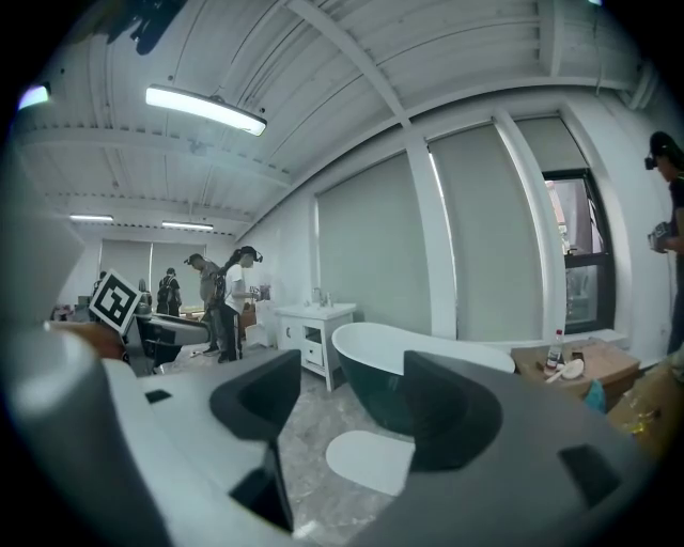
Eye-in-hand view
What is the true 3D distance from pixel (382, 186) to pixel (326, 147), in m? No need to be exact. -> 0.97 m
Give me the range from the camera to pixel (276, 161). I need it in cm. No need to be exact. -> 202 cm
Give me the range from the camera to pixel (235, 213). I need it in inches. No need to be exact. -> 130 in
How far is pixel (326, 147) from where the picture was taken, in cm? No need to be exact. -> 187 cm
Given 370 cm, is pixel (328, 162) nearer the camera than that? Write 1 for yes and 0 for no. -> 1
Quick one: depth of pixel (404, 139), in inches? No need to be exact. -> 57 in
